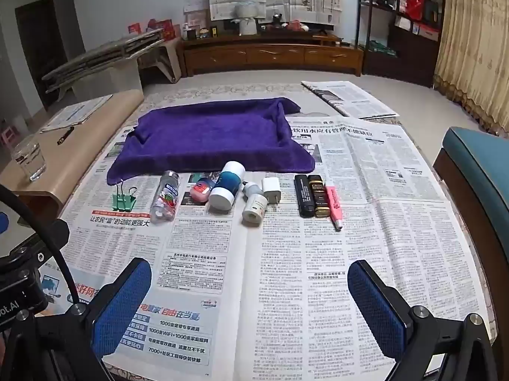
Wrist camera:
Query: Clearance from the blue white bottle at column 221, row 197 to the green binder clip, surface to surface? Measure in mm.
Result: 141 mm
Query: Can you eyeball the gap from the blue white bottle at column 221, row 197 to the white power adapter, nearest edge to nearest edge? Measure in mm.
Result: 33 mm
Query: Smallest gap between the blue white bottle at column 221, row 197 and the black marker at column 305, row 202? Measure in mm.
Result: 80 mm
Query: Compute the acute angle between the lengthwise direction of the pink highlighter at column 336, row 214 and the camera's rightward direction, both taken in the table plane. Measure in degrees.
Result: 89°
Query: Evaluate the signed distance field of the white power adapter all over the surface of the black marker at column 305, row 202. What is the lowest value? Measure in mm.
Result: 26 mm
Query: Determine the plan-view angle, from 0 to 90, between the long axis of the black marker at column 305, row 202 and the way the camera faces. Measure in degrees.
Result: 2°
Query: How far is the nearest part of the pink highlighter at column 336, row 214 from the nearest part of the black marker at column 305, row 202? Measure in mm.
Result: 24 mm
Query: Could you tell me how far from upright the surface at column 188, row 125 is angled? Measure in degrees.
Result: 87°
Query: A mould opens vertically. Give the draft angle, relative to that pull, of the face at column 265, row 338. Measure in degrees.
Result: 90°
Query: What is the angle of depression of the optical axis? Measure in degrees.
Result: 46°
